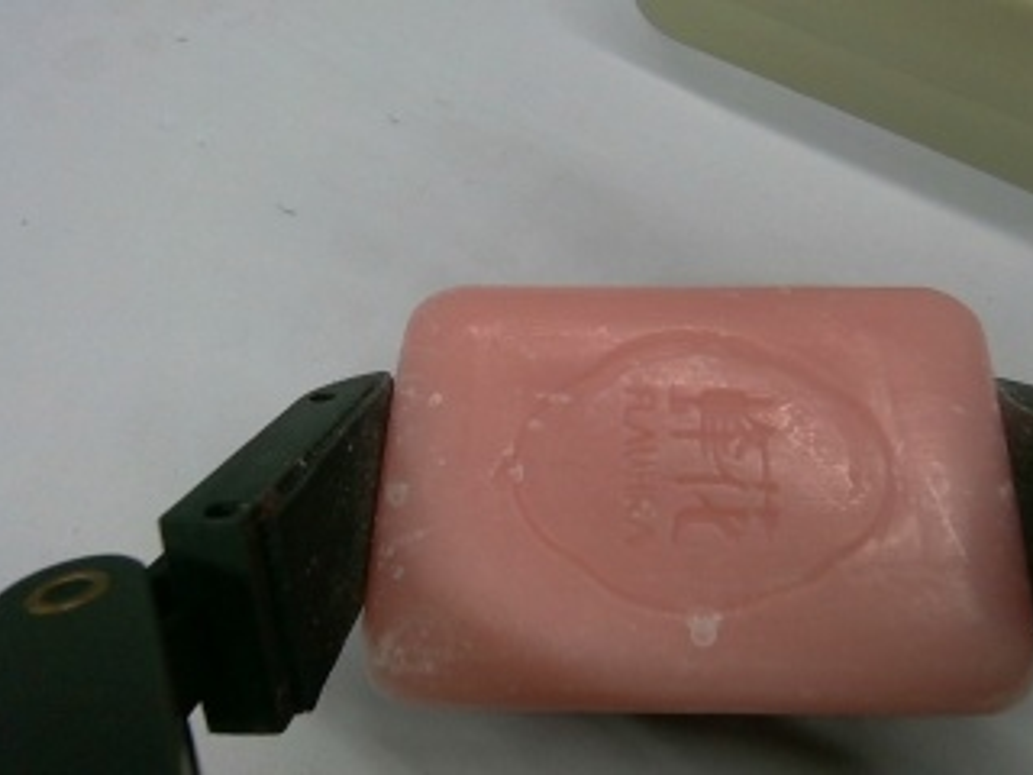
Jaw opening for the pink soap bar? Approx. 4.7 centimeters.
Whats the length of the pink soap bar Approx. 7.1 centimeters.
How far from the camera would you say the pink soap bar is? Approx. 7.6 centimeters.
